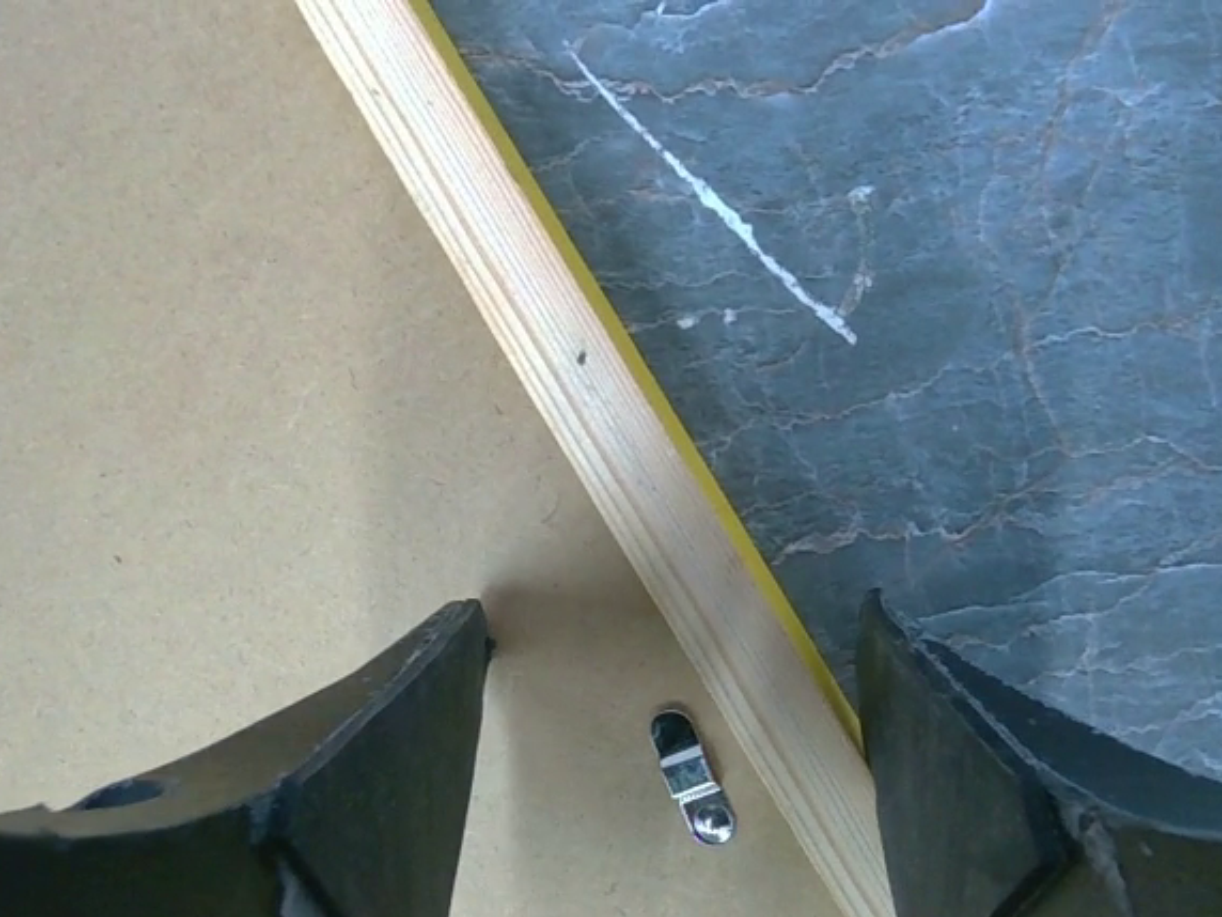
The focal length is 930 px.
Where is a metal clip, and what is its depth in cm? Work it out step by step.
Position in the image: (691, 774)
Opposite edges: (660, 710), (720, 843)
Size in the image = √((720 - 660)² + (843 - 710)²) = 146 px
Actual size ≈ 2.5 cm
Depth = focal length × actual size / size in the image = 930 × 2.5 / 146 = 15.9 cm
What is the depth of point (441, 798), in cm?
11.2
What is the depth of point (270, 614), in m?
0.160
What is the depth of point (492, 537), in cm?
15.5
